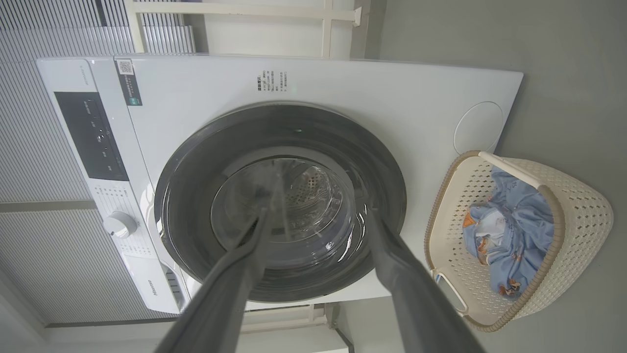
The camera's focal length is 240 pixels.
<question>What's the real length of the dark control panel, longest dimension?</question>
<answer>Approximately 14.7 cm</answer>
